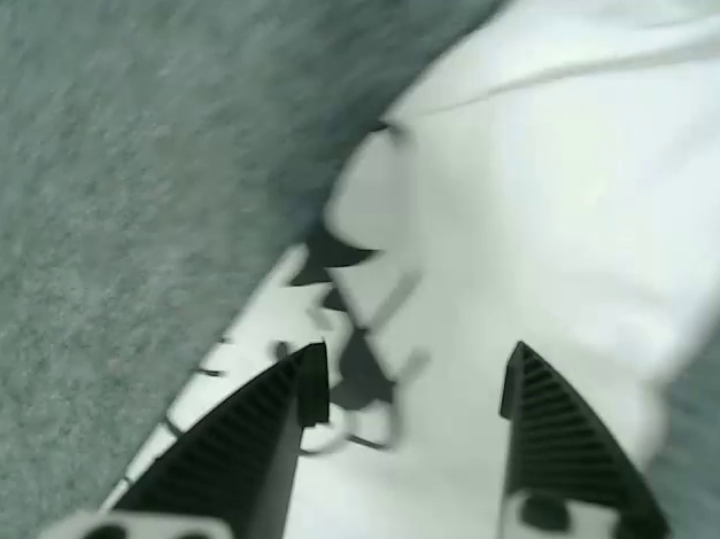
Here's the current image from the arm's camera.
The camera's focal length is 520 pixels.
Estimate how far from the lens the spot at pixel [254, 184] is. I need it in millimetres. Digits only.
196
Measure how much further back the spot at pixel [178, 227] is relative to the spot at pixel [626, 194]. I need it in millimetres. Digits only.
26
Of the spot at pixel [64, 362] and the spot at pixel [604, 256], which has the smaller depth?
spot at pixel [604, 256]
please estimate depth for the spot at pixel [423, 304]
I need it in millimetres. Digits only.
186
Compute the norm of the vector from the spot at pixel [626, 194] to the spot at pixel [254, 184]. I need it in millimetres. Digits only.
131
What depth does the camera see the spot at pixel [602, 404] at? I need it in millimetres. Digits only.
176
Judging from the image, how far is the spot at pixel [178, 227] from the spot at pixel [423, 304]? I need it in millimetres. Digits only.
99
